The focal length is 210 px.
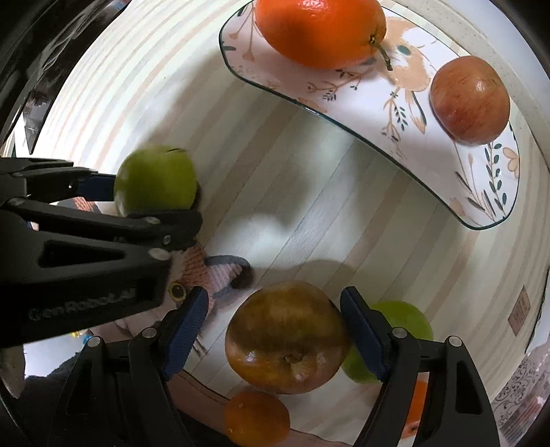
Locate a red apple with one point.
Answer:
[469,99]

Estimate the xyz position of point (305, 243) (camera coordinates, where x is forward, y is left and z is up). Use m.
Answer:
(0.135, -0.020, -0.006)

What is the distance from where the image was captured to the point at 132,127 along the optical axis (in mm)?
146

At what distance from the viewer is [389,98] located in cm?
11.3

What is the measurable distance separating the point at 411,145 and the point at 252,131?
0.363ft

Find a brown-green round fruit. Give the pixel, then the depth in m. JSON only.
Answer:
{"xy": [286, 337], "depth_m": 0.088}

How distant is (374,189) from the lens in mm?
127

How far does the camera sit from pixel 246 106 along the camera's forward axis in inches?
5.24

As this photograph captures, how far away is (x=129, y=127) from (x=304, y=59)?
0.162 meters

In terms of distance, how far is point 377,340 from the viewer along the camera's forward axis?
0.067 meters

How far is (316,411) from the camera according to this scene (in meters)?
0.143

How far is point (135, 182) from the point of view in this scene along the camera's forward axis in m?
0.091

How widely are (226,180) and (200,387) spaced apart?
186 mm

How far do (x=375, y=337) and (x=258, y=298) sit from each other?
5.9 cm

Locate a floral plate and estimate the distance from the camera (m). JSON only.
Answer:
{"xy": [378, 99], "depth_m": 0.115}

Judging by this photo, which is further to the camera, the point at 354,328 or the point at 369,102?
the point at 369,102

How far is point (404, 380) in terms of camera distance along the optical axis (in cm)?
4.5

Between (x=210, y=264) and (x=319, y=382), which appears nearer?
(x=319, y=382)

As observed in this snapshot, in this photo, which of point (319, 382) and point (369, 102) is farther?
point (369, 102)

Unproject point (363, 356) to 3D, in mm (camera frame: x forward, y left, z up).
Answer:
(75, -39, -53)
